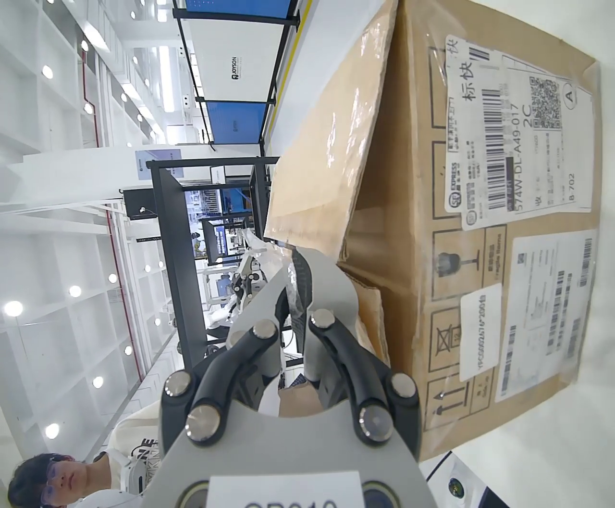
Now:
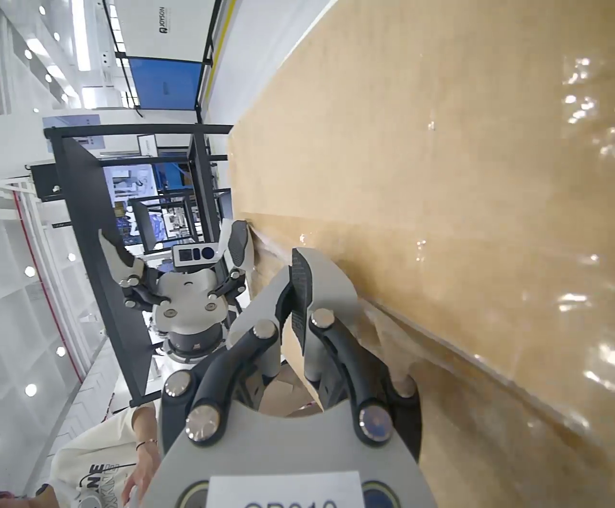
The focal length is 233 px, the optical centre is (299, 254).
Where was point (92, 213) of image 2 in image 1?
[175, 226]
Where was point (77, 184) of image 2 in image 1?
[167, 205]
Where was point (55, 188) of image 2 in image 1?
[141, 209]
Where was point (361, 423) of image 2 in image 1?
on the gripper
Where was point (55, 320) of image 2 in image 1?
[128, 321]
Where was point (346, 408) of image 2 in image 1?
on the gripper
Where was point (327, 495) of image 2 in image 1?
on the gripper
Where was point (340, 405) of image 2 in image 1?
on the gripper
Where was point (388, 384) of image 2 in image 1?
on the gripper
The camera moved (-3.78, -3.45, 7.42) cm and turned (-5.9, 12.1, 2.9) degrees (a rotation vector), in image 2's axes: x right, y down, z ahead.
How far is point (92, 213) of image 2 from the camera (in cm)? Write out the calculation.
In image 1: (175, 226)
Lens distortion: too large to triangulate
Depth by eye ~ 60.3 cm
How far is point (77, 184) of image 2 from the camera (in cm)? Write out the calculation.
In image 1: (167, 205)
Lens distortion: too large to triangulate
Depth by eye ~ 54.7 cm
